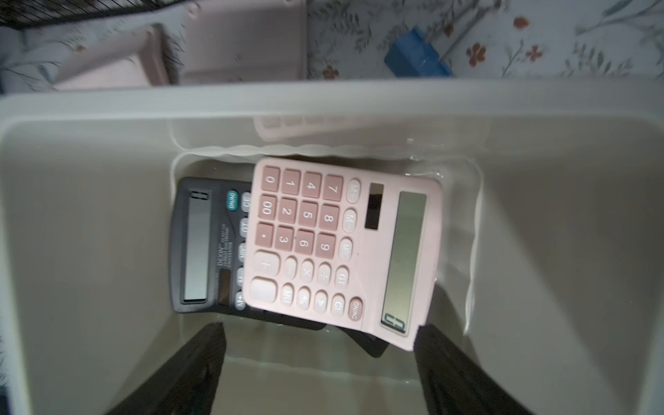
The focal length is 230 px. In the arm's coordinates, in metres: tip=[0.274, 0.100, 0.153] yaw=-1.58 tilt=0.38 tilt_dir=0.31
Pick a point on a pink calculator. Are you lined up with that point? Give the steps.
Pink calculator: pixel (347, 228)
Going straight down, the gripper lands at: (337, 262)
Error right in the image ≈ 0.008 m
Error up in the image ≈ 0.025 m
Image right, in the arm's axes = (cos(yaw), sin(yaw)) = (cos(-1.58), sin(-1.58)) = (-0.009, -1.000)
Image up, in the arm's axes = (-sin(yaw), cos(yaw)) = (1.000, -0.009)
Move = error right · image right + error up · image up = 0.008 · (-0.009, -1.000) + 0.025 · (1.000, -0.009) = (0.025, -0.008) m
New position = tip + move = (0.274, 0.100) + (0.025, -0.008) = (0.299, 0.092) m
Length of the move = √(0.025² + (-0.008)²) = 0.026 m
Lined up (within 0.02 m)? 0.026 ≥ 0.02, so no
